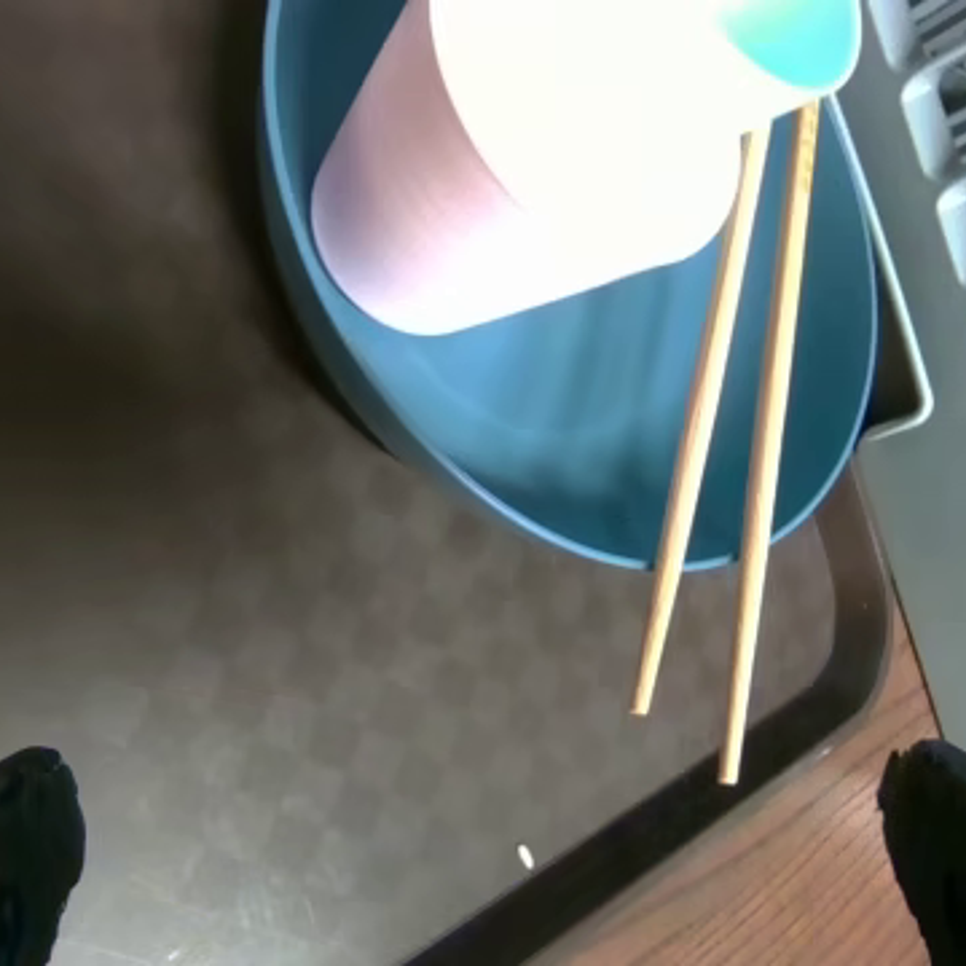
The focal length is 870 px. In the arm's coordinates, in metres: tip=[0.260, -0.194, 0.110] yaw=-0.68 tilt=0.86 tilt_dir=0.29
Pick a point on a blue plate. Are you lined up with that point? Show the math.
Blue plate: at (527, 403)
Spot straight below the gripper: (180, 734)
Offset right in the image: about 0.089 m
Offset up in the image: about 0.090 m
Image right, in the arm's axes = (cos(yaw), sin(yaw)) = (cos(-0.68), sin(-0.68)) = (0.778, -0.629)
Image up, in the arm's axes = (-sin(yaw), cos(yaw)) = (0.629, 0.778)
Move = offset right * image right + offset up * image up = 0.089 * (0.778, -0.629) + 0.090 * (0.629, 0.778) = (0.126, 0.014) m
Target = tip + move = (0.260, -0.194) + (0.126, 0.014) = (0.386, -0.180) m
Distance to move = sqrt(0.126^2 + 0.014^2) = 0.127 m
Lined up (within 0.02 m)? 0.127 >= 0.02, so no
